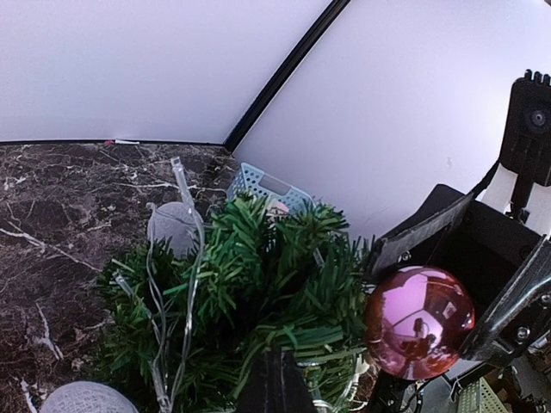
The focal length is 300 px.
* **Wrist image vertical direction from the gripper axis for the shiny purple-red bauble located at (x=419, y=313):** up
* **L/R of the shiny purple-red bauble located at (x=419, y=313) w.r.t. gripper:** right
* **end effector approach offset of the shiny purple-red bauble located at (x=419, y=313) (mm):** 6
